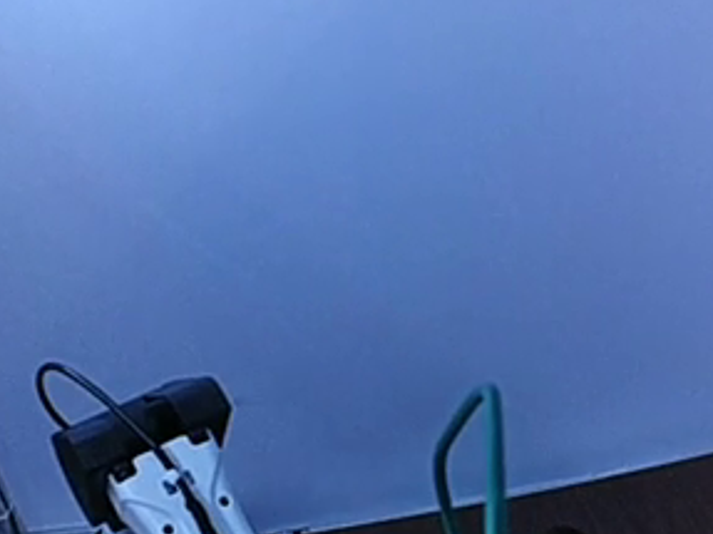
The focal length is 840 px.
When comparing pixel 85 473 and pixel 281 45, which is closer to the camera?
pixel 85 473

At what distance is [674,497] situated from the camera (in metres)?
0.84

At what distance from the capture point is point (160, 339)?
887 mm

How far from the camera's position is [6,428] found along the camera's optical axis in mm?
922

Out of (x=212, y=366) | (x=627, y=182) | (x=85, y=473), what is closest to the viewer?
(x=85, y=473)

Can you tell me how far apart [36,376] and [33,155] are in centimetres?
24.6

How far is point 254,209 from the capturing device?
844mm

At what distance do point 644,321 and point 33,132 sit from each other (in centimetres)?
68.4

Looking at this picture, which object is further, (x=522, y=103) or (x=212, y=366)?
(x=212, y=366)

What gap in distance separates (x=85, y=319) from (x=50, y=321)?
0.135ft

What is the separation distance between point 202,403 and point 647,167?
57.6cm

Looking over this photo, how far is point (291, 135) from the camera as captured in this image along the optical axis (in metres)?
0.82

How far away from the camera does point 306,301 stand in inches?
34.61

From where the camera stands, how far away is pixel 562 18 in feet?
2.58

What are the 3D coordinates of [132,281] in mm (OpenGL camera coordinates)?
(-235, -15, -865)

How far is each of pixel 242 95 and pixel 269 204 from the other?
0.11 metres

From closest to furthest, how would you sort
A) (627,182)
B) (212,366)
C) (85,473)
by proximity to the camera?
(85,473) → (627,182) → (212,366)

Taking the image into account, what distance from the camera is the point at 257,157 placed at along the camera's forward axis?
32.55 inches

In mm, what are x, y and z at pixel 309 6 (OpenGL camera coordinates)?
(-50, 246, -779)

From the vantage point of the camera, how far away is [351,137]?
0.82 m

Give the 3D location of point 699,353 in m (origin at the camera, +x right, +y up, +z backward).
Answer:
(0.395, -0.101, -0.916)

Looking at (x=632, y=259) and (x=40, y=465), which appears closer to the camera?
(x=632, y=259)

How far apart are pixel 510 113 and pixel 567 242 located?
6.02 inches
